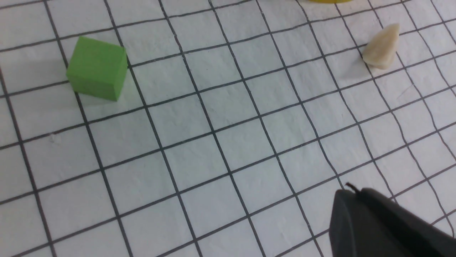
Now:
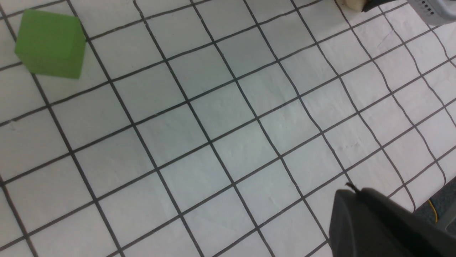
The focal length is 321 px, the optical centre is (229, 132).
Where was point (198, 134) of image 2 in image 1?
[220, 164]
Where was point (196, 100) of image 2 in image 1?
[221, 131]
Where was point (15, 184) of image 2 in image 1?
[48, 193]
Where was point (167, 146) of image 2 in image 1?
[190, 173]
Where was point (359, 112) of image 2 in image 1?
[375, 160]
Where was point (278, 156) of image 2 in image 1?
[293, 194]
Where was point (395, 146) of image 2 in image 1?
[407, 197]
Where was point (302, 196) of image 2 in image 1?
[313, 236]
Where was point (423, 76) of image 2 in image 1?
[438, 131]
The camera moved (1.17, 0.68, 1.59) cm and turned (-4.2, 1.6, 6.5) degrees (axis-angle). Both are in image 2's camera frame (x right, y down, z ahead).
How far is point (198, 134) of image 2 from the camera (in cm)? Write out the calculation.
Same point in image 1: (220, 164)
Lens distortion: small
With the camera's turn undone = (220, 164) rotated by (4.2, -1.6, -6.5) degrees = (213, 142)
Parallax in x = 213 - 198 = 15 px
Pixels from centre = 213 - 229 = -16 px
Depth = (focal length · move right - pixels from centre · move ahead) / parallax = (321 · 1.17 - (-16) · 1.59) / 15 = (375.57 - (-25.44)) / 15 = 401.01 / 15 = 26.7 cm
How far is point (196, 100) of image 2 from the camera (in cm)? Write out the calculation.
Same point in image 1: (221, 131)
Lens distortion: small
With the camera's turn undone = (221, 131) rotated by (4.2, -1.6, -6.5) degrees = (211, 109)
Parallax in x = 211 - 196 = 15 px
Pixels from centre = 211 - 229 = -18 px
Depth = (focal length · move right - pixels from centre · move ahead) / parallax = (321 · 1.17 - (-18) · 1.59) / 15 = (375.57 - (-28.62)) / 15 = 404.19 / 15 = 26.9 cm
